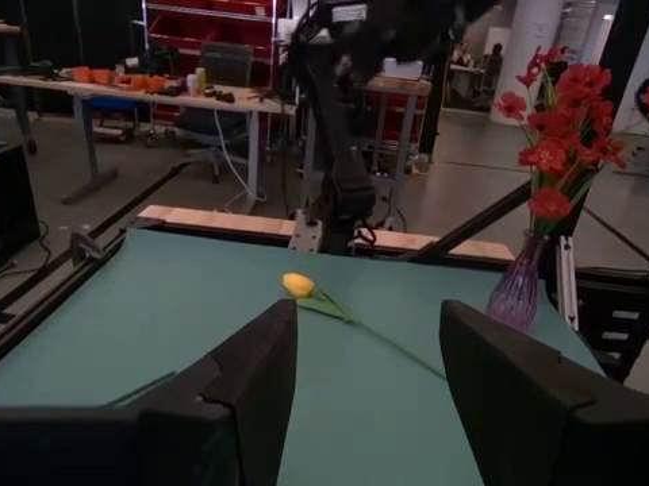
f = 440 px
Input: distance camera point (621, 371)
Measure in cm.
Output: I'd say 79.4 centimetres.
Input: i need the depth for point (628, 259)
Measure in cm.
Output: About 300.5 centimetres.
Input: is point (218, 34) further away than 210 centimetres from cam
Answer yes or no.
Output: Yes
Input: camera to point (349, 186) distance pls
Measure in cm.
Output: About 69.3 centimetres.
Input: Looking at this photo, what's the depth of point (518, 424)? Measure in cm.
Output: It's 7.0 centimetres away.
